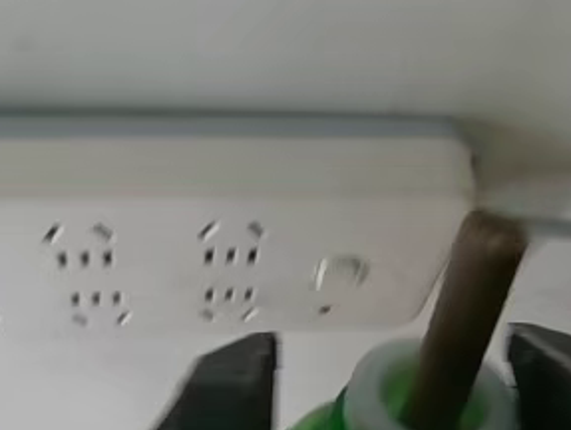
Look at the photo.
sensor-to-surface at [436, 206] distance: 20.8cm.
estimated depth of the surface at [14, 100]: 21.1cm.
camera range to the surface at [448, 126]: 21.9cm.
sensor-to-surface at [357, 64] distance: 20.3cm.
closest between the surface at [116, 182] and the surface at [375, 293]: The surface at [116, 182].
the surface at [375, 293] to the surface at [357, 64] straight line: 7.7cm.
